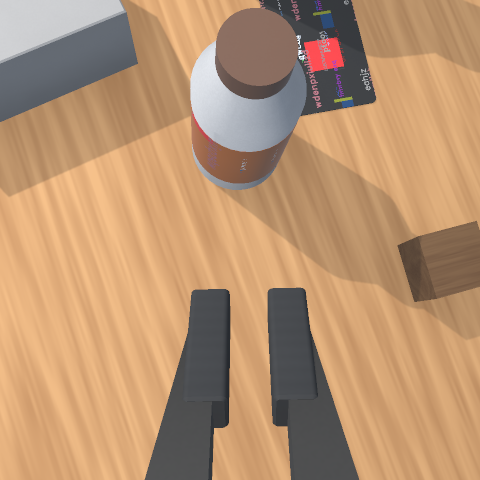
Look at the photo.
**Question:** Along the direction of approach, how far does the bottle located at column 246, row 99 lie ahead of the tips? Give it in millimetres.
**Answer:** It's 134 millimetres.

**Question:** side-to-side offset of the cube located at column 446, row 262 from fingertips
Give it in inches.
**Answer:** Close to 3.9 inches to the right.

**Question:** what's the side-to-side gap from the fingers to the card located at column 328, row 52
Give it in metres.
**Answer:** 0.048 metres to the right, more or less.

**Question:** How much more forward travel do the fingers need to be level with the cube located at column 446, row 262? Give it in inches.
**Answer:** Around 5.9 inches to go.

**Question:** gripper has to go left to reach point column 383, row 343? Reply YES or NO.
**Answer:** NO

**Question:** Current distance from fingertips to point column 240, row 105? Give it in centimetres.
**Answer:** 13.8 centimetres away.

